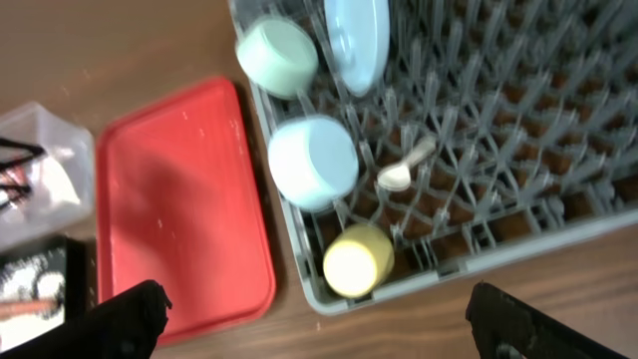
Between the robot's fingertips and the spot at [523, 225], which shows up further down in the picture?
The robot's fingertips.
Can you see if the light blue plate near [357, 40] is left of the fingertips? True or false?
False.
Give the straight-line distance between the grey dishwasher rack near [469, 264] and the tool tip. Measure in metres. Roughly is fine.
0.29 m.
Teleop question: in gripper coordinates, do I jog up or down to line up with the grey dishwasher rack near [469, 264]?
Down.
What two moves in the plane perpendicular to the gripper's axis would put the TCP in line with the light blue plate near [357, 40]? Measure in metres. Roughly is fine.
Right: 0.05 m / up: 0.06 m.
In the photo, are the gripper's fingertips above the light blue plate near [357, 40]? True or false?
False.
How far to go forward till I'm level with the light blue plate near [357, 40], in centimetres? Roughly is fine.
42 cm.
